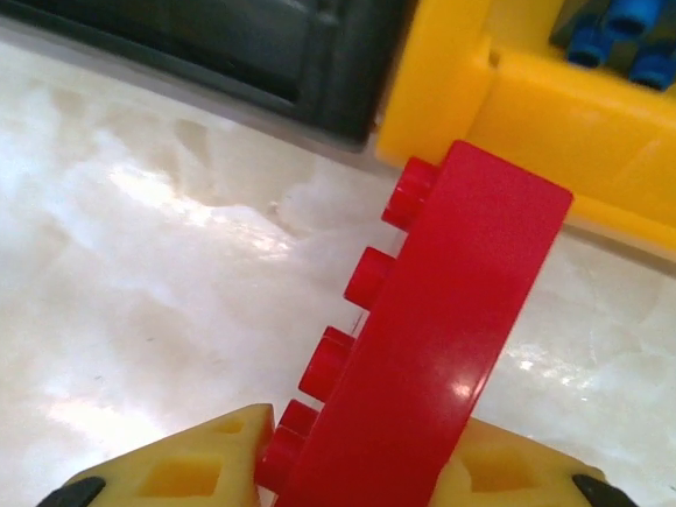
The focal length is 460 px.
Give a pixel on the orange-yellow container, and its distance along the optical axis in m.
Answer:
[541, 99], 0.075 m

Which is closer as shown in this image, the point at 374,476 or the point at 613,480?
the point at 374,476

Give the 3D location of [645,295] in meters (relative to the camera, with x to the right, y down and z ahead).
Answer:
(0.081, 0.011, 0.121)

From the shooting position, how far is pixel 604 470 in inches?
4.80

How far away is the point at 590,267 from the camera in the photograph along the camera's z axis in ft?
0.400

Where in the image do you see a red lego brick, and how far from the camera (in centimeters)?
[442, 345], 6.7 centimeters

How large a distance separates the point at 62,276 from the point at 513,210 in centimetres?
11.9

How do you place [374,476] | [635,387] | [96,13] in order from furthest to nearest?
1. [635,387]
2. [96,13]
3. [374,476]

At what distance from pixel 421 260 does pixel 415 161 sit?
0.017 metres

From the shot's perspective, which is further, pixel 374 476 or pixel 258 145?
pixel 258 145

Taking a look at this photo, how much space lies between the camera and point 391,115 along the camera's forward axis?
8.2cm

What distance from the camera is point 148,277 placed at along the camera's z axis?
12.5cm

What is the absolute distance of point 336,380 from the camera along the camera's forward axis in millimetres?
69

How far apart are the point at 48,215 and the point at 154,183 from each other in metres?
0.032

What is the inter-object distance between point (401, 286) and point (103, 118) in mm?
103

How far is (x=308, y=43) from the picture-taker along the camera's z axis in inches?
3.10

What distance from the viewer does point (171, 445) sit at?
0.071 meters

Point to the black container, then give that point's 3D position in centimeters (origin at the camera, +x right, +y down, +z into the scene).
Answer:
(248,28), at (-1.6, -4.0, 8.1)

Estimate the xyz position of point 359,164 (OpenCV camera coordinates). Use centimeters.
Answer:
(0.6, -2.4, 12.3)

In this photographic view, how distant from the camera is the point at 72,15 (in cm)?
8.9
